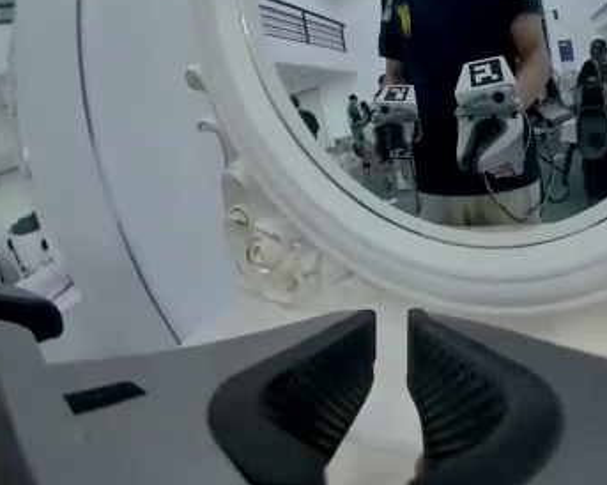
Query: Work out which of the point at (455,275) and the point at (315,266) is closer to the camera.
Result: The point at (455,275) is closest.
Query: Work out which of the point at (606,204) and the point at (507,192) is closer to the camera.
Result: The point at (606,204) is closest.
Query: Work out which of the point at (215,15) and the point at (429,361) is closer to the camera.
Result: The point at (429,361) is closest.
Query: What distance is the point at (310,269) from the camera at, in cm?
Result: Roughly 31.7 centimeters from the viewpoint.
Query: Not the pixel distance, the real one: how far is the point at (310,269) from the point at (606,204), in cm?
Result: That's roughly 30.3 centimeters.
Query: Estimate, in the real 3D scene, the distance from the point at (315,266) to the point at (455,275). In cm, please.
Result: approx 15.8 centimeters
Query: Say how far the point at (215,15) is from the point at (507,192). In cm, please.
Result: Looks like 57.6 centimeters.
